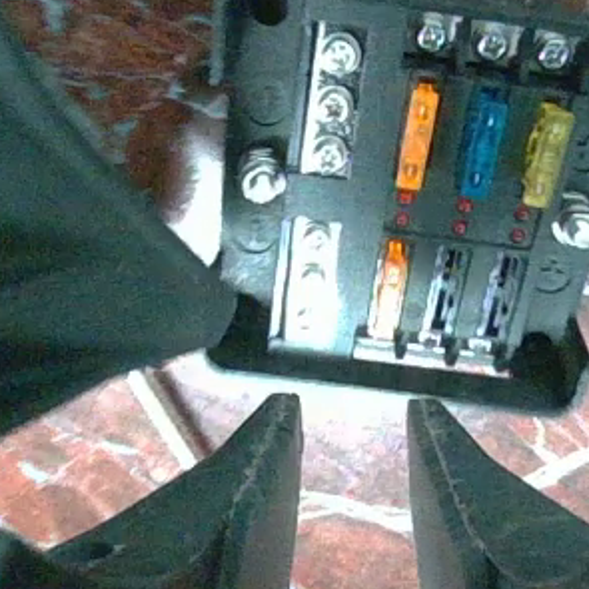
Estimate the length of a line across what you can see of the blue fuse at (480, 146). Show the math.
Physical span ≈ 2.1 cm
Endpoints: (469, 196), (493, 89)
Apparent span = √((493 - 469)² + (196 - 89)²) = 110 px
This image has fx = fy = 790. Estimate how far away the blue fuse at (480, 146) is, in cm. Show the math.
Distance = focal length × physical span / apparent span = 790 × 2.1 / 110 = 15.1 cm
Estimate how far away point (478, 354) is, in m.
0.183
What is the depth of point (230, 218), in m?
0.174
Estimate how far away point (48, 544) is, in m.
0.244
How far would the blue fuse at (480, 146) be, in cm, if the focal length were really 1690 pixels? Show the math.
Distance = focal length × physical span / apparent span = 1690 × 2.1 / 110 = 32.3 cm
